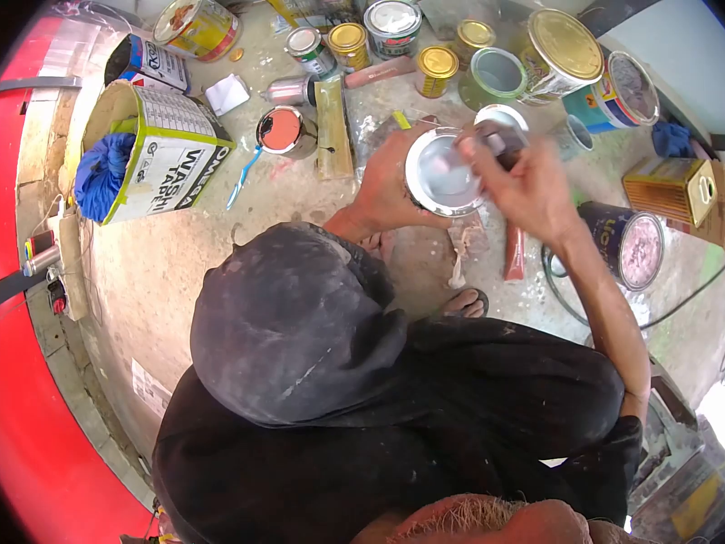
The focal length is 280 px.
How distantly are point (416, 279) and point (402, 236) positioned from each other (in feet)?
0.34

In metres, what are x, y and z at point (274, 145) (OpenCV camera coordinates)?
(-0.167, -0.238, 0.470)

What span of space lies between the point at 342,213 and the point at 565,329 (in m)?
0.67

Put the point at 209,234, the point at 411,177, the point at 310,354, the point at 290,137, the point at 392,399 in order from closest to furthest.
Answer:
1. the point at 310,354
2. the point at 392,399
3. the point at 411,177
4. the point at 290,137
5. the point at 209,234

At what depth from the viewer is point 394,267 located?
61.8 cm

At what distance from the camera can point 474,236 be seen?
0.56 meters

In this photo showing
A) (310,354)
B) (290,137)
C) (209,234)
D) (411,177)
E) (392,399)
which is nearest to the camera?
(310,354)

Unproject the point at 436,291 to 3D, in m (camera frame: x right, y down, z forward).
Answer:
(0.170, 0.043, 0.622)

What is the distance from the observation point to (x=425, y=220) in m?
0.34

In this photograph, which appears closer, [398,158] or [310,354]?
[310,354]

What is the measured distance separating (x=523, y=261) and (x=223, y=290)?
631mm

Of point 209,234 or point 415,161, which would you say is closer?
point 415,161

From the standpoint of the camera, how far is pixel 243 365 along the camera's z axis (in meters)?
0.13

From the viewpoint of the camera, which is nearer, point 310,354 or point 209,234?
point 310,354

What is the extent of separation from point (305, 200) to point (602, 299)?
58.4 cm

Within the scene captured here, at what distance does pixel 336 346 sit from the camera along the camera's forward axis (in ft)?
0.47

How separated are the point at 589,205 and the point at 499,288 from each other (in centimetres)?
33.5

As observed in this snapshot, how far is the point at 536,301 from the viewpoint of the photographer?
1.966 ft

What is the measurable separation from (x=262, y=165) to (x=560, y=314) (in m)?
0.84

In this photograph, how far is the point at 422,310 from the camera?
2.100 ft

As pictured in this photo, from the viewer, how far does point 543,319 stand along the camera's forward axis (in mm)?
609

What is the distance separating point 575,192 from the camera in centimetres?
50.4

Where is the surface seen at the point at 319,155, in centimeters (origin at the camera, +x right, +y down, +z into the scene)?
(-9.5, -25.5, 56.8)
